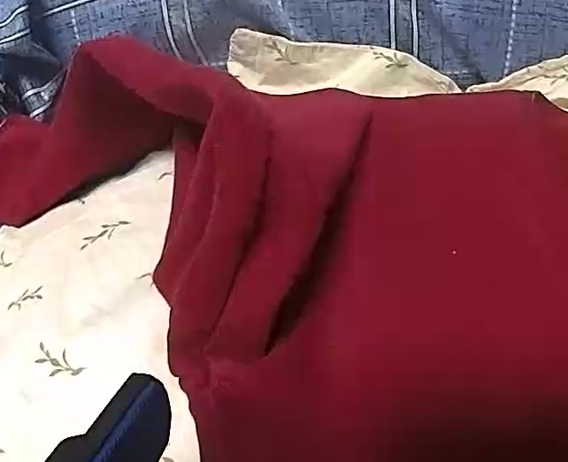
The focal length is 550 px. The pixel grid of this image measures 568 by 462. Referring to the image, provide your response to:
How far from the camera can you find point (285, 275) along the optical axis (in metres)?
0.16

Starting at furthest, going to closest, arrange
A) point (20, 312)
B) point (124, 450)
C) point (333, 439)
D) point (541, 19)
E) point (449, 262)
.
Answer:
point (541, 19) > point (20, 312) > point (449, 262) > point (333, 439) > point (124, 450)

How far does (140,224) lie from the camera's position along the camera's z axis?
0.840 ft

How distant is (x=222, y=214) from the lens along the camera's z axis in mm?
156

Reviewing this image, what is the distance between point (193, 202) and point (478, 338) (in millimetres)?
100

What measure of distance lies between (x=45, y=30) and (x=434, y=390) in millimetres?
349

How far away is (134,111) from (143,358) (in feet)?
0.39

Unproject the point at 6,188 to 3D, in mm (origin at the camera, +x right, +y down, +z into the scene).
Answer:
(-173, -25, 306)

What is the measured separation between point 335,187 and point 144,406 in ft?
0.39

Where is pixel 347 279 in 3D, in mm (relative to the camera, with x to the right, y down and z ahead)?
(22, 17, 187)

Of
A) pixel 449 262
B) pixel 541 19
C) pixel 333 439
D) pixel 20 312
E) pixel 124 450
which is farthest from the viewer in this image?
pixel 541 19

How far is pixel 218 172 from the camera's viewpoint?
0.513 ft

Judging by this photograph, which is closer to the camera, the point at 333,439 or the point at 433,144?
the point at 333,439

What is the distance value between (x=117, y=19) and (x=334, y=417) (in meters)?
0.30

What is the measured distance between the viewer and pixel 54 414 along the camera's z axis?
18.2 cm

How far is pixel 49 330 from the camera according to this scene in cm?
21.4

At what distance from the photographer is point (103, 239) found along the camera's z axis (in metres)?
0.25

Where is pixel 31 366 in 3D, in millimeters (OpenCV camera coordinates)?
(-104, 54, 201)

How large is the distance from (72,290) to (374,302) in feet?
0.44

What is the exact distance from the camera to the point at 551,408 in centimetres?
14.2

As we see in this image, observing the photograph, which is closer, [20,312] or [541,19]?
[20,312]

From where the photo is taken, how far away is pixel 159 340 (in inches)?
7.87

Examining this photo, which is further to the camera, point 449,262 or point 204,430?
point 449,262
